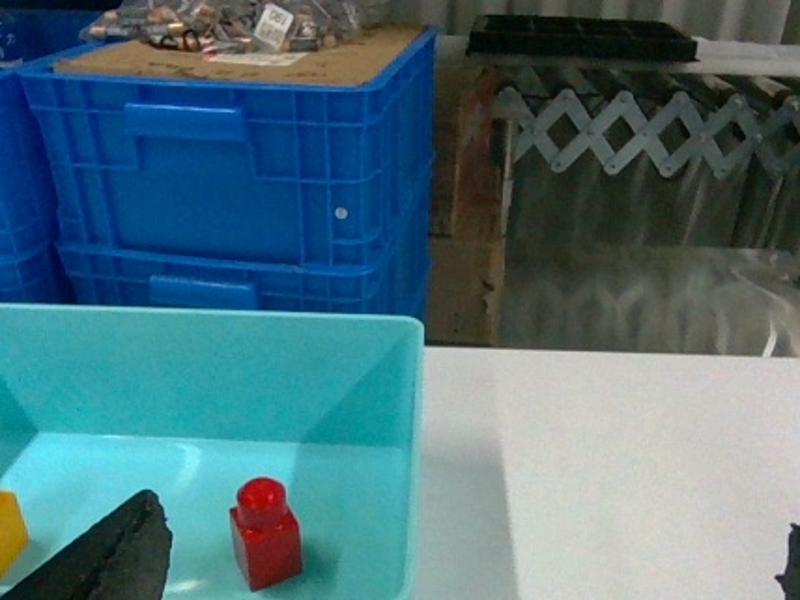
Looking at the red block near (266,533), how wide is it?
A) 3.4 cm B) 15.0 cm C) 7.1 cm
Answer: A
Guess how far the red block near (266,533) is from the lens.
A) 71.6 cm B) 39.3 cm C) 130.6 cm
Answer: B
